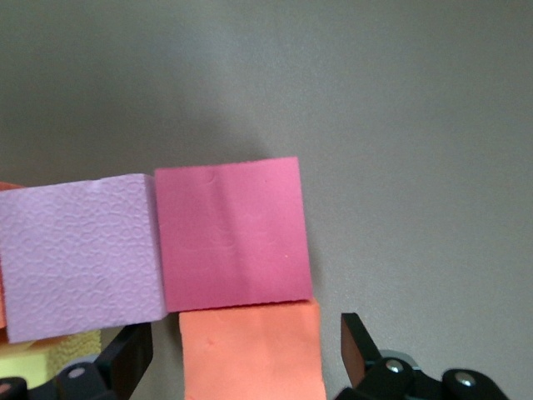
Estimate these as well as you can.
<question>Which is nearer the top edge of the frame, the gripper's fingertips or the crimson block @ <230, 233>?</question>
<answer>the crimson block @ <230, 233></answer>
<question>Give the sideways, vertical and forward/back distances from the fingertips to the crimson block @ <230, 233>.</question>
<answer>left by 0.5 cm; up by 5.1 cm; back by 2.9 cm</answer>
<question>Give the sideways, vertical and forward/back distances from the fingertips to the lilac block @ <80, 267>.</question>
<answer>left by 5.9 cm; up by 4.0 cm; back by 4.1 cm</answer>
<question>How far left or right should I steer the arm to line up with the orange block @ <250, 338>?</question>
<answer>right by 0.3 cm</answer>
